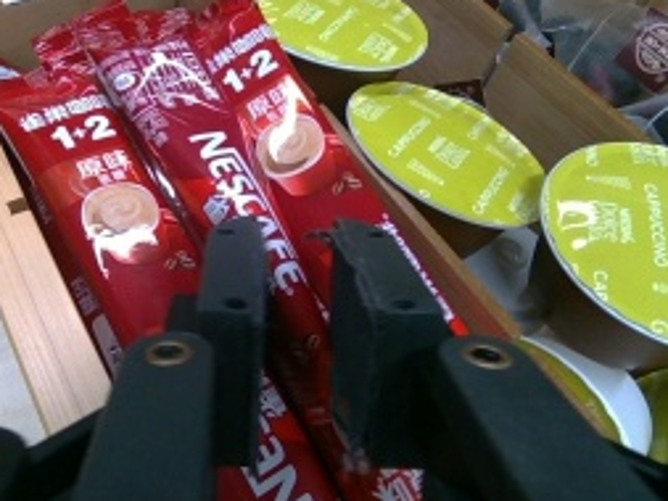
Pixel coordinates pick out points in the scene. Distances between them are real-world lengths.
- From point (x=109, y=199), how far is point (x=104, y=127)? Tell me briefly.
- 0.021 metres
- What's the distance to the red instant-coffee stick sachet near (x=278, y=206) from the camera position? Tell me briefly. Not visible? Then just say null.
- 0.122 metres from the camera.
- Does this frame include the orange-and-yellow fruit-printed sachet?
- No.
